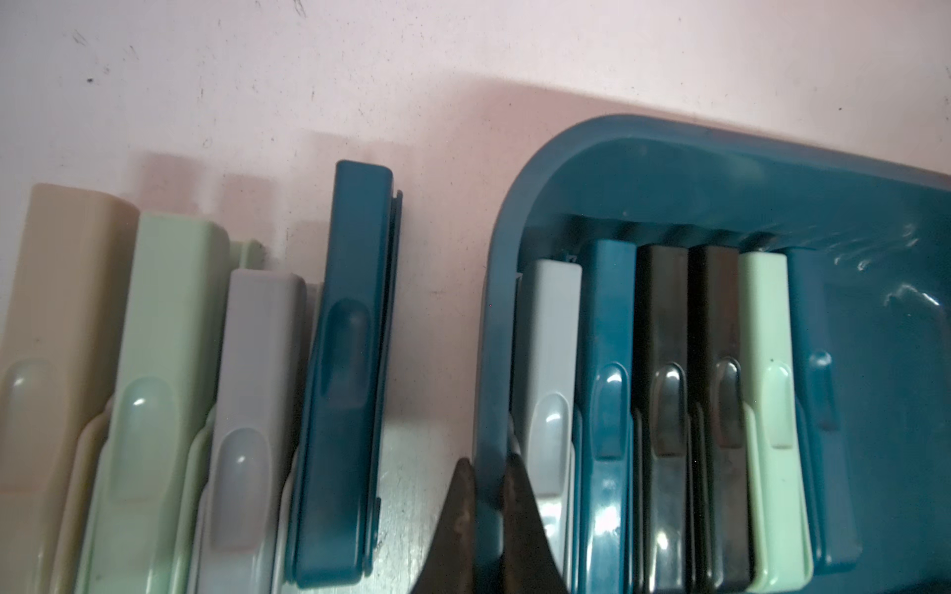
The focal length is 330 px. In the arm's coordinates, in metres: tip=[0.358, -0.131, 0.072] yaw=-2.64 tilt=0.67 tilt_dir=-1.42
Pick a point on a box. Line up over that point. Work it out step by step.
Box: at (668, 138)
Going straight down, the gripper lands at: (442, 432)
Gap right in the image ≈ 0.060 m
Gap up in the image ≈ 0.097 m
Image right, in the arm's axes = (cos(yaw), sin(yaw)) = (cos(-2.64), sin(-2.64)) = (-0.877, -0.481)
Image up, in the arm's axes = (-sin(yaw), cos(yaw)) = (0.481, -0.877)
Move = gap right × image right + gap up × image up = 0.060 × (-0.877, -0.481) + 0.097 × (0.481, -0.877) = (-0.006, -0.114) m
New position = tip + move = (0.358, -0.131) + (-0.006, -0.114) = (0.352, -0.245) m
Distance to move = √((-0.006)² + (-0.114)²) = 0.114 m
Already lined up (within 0.02 m)? 0.114 ≥ 0.02, so no
